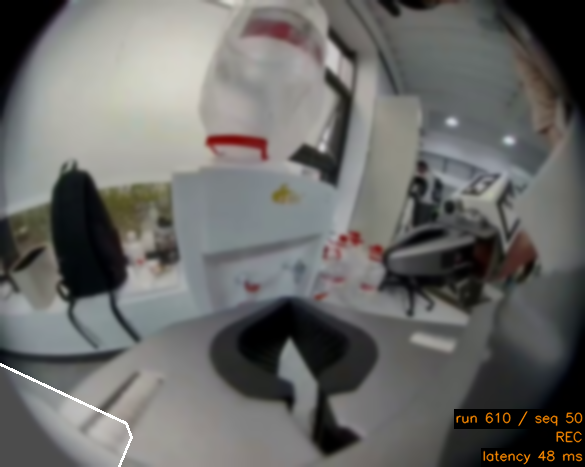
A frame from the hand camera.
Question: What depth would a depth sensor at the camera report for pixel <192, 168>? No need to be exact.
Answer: 5 inches

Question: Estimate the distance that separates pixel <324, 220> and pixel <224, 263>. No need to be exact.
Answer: 8 inches

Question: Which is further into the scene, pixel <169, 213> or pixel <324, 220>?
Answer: pixel <169, 213>

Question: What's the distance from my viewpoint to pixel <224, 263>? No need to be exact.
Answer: 8 inches

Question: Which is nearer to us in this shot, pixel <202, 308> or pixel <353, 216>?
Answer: pixel <202, 308>

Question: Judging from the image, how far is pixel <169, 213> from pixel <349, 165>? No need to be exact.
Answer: 61 inches

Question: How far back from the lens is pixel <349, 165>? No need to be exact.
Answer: 49 inches

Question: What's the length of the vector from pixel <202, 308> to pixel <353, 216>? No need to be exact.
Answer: 55 inches

